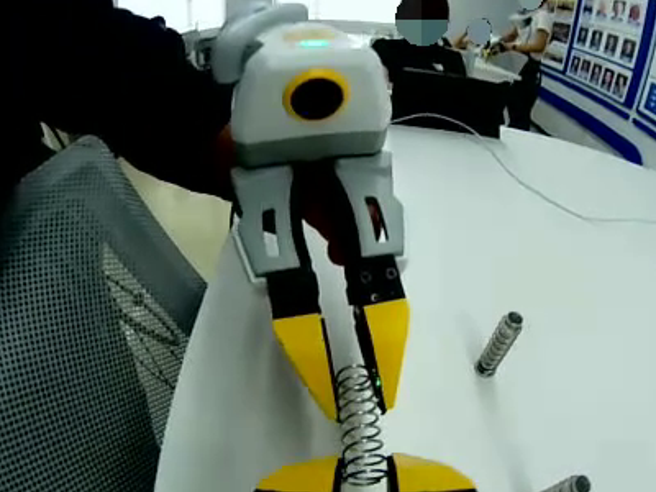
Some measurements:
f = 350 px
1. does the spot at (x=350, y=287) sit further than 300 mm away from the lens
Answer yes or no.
No.
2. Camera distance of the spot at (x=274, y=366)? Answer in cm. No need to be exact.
About 23 cm.
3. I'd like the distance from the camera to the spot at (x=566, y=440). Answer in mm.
About 167 mm.
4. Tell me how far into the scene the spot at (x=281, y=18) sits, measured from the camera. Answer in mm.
About 147 mm.
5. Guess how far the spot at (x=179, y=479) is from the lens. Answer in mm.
About 159 mm.
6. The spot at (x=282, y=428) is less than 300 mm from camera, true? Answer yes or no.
Yes.
